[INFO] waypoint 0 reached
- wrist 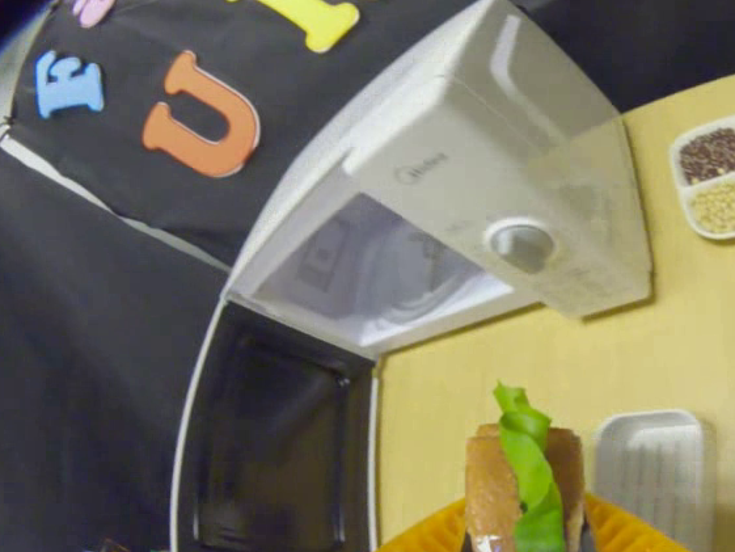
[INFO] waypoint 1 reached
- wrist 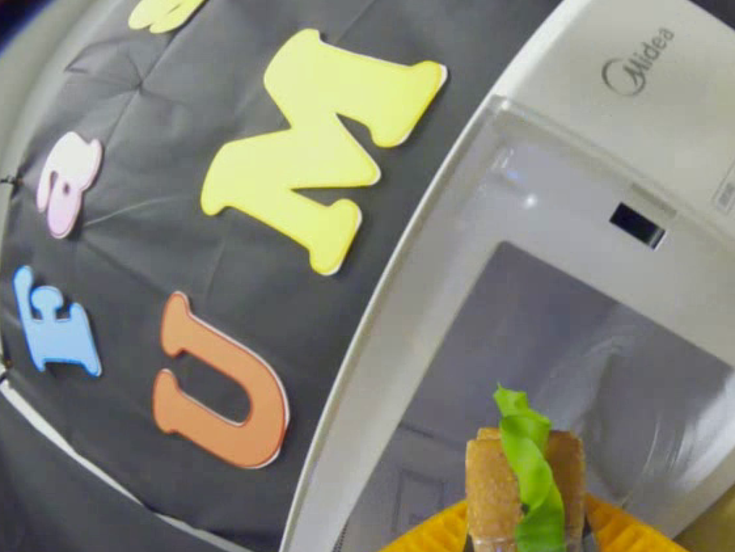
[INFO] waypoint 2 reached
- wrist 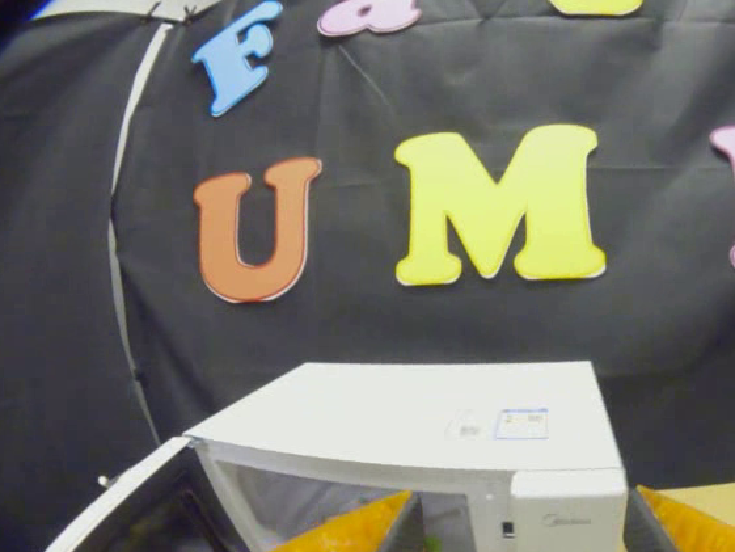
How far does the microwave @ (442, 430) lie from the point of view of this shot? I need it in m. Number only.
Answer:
0.334
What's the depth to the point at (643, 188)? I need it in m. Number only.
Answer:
0.568
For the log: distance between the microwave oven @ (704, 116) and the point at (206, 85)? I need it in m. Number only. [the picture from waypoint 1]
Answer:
0.762
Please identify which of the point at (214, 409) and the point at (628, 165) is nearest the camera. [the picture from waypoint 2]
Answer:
point at (628, 165)
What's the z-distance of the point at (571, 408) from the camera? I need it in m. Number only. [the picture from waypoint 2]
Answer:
0.342
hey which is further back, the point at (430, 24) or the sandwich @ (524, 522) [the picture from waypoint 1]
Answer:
point at (430, 24)
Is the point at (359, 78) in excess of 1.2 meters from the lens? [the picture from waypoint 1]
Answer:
Nope
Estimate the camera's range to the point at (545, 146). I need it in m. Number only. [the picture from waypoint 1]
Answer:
0.117
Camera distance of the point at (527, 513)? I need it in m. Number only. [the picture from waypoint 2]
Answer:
0.226
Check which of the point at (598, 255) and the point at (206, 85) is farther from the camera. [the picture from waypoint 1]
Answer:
point at (206, 85)
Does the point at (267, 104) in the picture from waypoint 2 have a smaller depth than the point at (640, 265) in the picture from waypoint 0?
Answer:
Nope
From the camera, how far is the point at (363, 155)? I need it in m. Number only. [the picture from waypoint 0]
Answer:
0.222
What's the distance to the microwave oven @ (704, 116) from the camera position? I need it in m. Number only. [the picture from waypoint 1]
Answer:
0.088
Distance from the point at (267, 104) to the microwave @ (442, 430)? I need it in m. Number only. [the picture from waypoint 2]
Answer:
0.814
